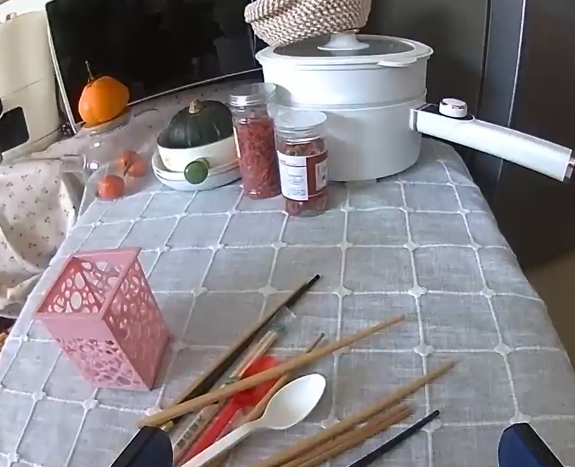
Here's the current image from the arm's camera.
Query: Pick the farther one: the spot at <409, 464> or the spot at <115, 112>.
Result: spot at <115, 112>
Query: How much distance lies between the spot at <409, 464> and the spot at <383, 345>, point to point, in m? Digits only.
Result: 0.108
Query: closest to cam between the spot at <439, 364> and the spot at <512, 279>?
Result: spot at <439, 364>
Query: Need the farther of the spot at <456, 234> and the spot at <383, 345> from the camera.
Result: spot at <456, 234>
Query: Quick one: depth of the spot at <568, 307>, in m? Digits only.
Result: 0.667
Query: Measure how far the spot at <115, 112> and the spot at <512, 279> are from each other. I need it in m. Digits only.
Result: 0.570
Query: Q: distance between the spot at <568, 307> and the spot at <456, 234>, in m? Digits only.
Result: 0.499
